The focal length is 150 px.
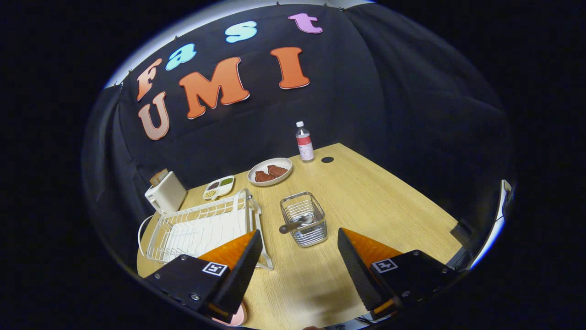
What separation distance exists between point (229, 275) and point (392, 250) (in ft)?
0.37

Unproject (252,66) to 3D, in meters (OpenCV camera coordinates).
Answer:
(-0.219, -0.580, 0.531)

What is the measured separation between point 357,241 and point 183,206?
701 mm

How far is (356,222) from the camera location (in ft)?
1.02

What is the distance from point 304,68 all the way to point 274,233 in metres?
0.81

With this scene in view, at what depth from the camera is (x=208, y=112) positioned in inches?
23.66

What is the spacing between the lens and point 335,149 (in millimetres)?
764

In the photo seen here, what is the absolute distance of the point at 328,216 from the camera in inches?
13.94

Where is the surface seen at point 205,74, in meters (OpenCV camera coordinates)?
(-0.462, -0.555, 0.490)

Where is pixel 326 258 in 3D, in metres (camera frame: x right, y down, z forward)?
(0.057, 0.196, 0.243)

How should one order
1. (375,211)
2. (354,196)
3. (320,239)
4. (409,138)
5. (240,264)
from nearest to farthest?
1. (240,264)
2. (320,239)
3. (375,211)
4. (354,196)
5. (409,138)

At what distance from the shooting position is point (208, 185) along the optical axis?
63.3 centimetres

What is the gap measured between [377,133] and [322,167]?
1.655 feet

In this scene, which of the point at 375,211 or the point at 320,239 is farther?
the point at 375,211

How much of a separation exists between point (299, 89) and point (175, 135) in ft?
2.38

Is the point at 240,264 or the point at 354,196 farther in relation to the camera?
the point at 354,196

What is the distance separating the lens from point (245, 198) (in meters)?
0.39

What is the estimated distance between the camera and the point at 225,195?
1.786 ft

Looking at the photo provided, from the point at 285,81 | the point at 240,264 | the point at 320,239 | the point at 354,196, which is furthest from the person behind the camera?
the point at 285,81

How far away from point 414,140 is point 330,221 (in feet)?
2.57

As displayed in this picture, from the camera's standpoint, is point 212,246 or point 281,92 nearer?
point 212,246

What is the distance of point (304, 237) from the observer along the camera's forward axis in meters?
0.26

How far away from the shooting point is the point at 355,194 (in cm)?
40.2
